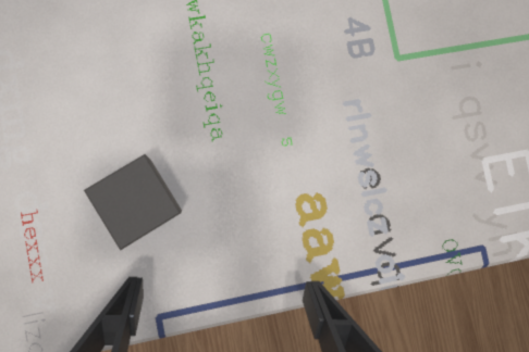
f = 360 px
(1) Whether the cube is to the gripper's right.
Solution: No.
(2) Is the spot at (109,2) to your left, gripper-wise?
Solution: Yes.
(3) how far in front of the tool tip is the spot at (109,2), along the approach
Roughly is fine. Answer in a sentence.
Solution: Looking down the gripper's axis, the fingertips are behind the spot at (109,2) by 7 cm.
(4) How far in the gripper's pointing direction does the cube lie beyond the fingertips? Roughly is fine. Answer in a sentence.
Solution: In the gripper's forward direction, the gap from the tips to the cube measures 1 cm.
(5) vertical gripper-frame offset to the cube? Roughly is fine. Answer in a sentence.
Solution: Viewed through the wrist-mounted camera, the cube is displaced vertically from the gripper's boresight by 3 cm up.
